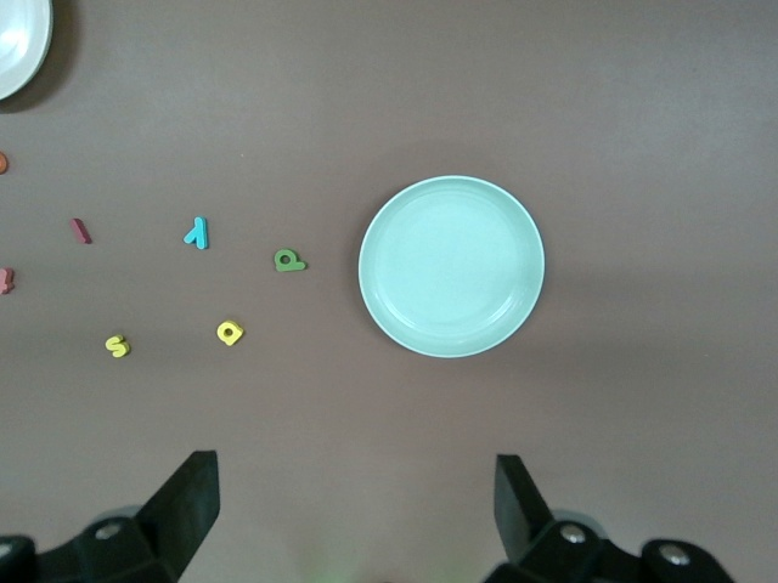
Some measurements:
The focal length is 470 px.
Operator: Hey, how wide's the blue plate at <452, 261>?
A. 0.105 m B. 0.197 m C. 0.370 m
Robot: B
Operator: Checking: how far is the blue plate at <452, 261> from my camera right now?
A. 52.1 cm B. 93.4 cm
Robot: A
